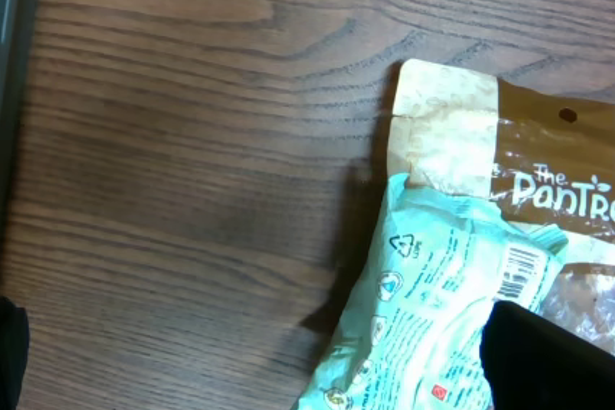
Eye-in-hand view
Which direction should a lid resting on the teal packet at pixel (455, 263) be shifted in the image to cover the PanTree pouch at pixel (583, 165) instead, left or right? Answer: Right.
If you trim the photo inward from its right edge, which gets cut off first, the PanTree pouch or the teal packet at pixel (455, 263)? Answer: The PanTree pouch.
